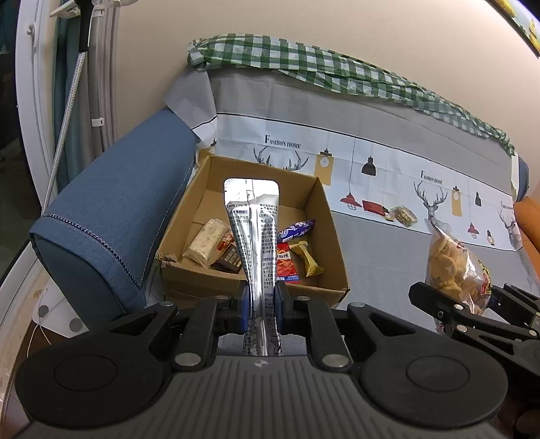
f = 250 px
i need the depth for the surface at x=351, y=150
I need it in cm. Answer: 79.6 cm, roughly.
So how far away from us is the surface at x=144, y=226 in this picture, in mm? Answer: Maybe 387 mm.
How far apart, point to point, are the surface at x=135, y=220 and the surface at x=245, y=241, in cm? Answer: They're about 29.1 cm apart.
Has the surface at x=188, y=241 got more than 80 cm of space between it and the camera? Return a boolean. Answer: False
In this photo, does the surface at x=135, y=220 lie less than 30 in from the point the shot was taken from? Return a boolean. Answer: True
